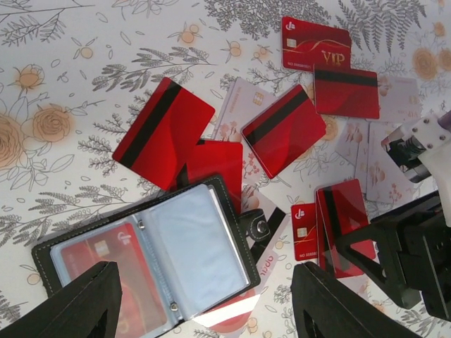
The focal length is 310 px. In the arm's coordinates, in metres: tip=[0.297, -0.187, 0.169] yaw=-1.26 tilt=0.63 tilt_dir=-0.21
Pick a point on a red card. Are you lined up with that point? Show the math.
Red card: pixel (126, 259)
Where the gripper would land if lowered straight down: (143, 231)
Offset right in the picture: about -0.012 m
Offset up in the picture: about -0.020 m
Picture right, in the arm's axes = (cos(yaw), sin(yaw)) = (cos(-1.26), sin(-1.26)) = (0.306, -0.952)
Picture up, in the arm's axes = (-sin(yaw), cos(yaw)) = (0.952, 0.306)
Move = offset right * picture right + offset up * picture up = -0.012 * (0.306, -0.952) + (-0.020) * (0.952, 0.306) = (-0.023, 0.005) m
Goal = tip + move = (0.297, -0.187) + (-0.023, 0.005) = (0.274, -0.182) m
Length of the move = sqrt((-0.023)^2 + 0.005^2) = 0.024 m
Lined up (within 0.02 m)? 0.024 >= 0.02, so no
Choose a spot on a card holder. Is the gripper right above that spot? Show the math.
Card holder: pixel (199, 239)
Where the gripper would land if lowered straight down: (143, 231)
Offset right in the picture: about 0.046 m
Offset up in the picture: about -0.008 m
Picture right, in the arm's axes = (cos(yaw), sin(yaw)) = (cos(-1.26), sin(-1.26)) = (0.306, -0.952)
Picture up, in the arm's axes = (-sin(yaw), cos(yaw)) = (0.952, 0.306)
Move = offset right * picture right + offset up * picture up = 0.046 * (0.306, -0.952) + (-0.008) * (0.952, 0.306) = (0.006, -0.046) m
Goal = tip + move = (0.297, -0.187) + (0.006, -0.046) = (0.303, -0.233) m
Length of the move = sqrt(0.006^2 + (-0.046)^2) = 0.046 m
Lined up (within 0.02 m)? 0.046 >= 0.02, so no
